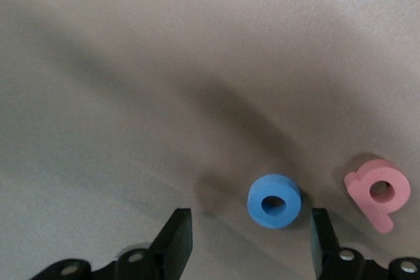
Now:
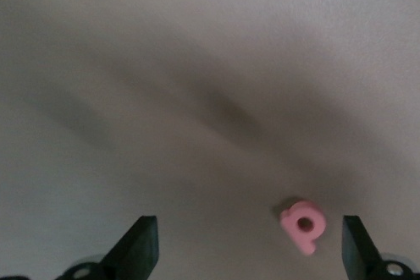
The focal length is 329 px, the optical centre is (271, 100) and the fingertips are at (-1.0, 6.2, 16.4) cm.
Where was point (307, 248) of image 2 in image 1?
[386, 224]
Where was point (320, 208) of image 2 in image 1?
[400, 168]
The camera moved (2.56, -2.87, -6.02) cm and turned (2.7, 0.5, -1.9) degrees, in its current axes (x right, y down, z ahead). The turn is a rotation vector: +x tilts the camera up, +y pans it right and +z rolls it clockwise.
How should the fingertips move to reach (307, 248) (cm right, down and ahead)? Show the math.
Match in image 1: (386, 224)
Lens distortion: small
With the camera's turn undone = (386, 224) rotated by (-2.7, -0.5, 1.9) degrees = (380, 245)
Shift in x = 380 - 307 = 73 px
Pixels from centre = 380 - 271 = 109 px
Depth = (focal length × move right - pixels from centre × move ahead) / shift = (329 × 2.56 - 109 × (-6.02)) / 73 = (842.24 - (-656.18)) / 73 = 1498.42 / 73 = 20.5 cm
Right of the camera = (x - centre x) × depth / focal length = (307 - 271) × 20.5 / 329 = 2.2 cm
Down from the camera = (y - centre y) × depth / focal length = (248 - 100) × 20.5 / 329 = 9.2 cm
From the fingertips = (right, down, depth) - fingertips = (2.2, 9.2, 20.5) - (-1.0, 6.2, 16.4) = (3.2, 3.0, 4.1) cm
Would closing now pinch that exact spot? no
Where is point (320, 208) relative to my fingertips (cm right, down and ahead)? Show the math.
Match in image 1: (400, 168)
Lens distortion: small
With the camera's turn undone = (400, 168) rotated by (-2.7, -0.5, 1.9) degrees = (396, 188)
Shift in x = 396 - 320 = 76 px
Pixels from centre = 396 - 271 = 125 px
Depth = (focal length × move right - pixels from centre × move ahead) / shift = (329 × 2.56 - 125 × (-6.02)) / 76 = (842.24 - (-752.5)) / 76 = 1594.74 / 76 = 21.0 cm
Right of the camera = (x - centre x) × depth / focal length = (320 - 271) × 21.0 / 329 = 3.1 cm
Down from the camera = (y - centre y) × depth / focal length = (208 - 100) × 21.0 / 329 = 6.9 cm
From the fingertips = (right, down, depth) - fingertips = (3.1, 6.9, 21.0) - (-1.0, 6.2, 16.4) = (4.1, 0.7, 4.6) cm
Would closing now pinch that exact spot? no
